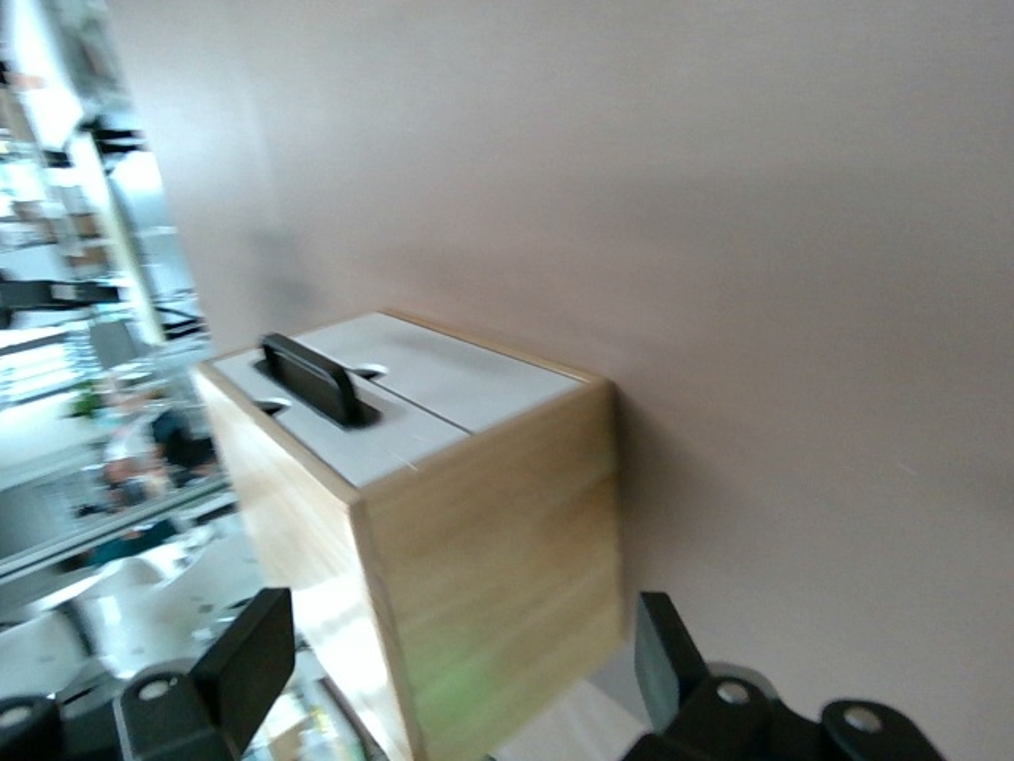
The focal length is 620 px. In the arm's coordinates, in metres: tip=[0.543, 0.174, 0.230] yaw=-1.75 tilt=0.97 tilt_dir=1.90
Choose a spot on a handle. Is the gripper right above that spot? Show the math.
Handle: pixel (319, 378)
Going straight down, the gripper lands at: (860, 354)
Error right in the picture ≈ -0.275 m
Error up in the picture ≈ -0.075 m
Picture right, in the arm's axes = (cos(yaw), sin(yaw)) = (cos(-1.75), sin(-1.75)) = (-0.178, -0.984)
Picture up, in the arm's axes = (-sin(yaw), cos(yaw)) = (0.984, -0.178)
Move = error right × picture right + error up × picture up = -0.275 × (-0.178, -0.984) + (-0.075) × (0.984, -0.178) = (-0.025, 0.284) m
Target = tip + move = (0.543, 0.174) + (-0.025, 0.284) = (0.518, 0.458) m
Distance to move = √((-0.025)² + 0.284²) = 0.285 m
Lined up (within 0.02 m)? 0.285 ≥ 0.02, so no
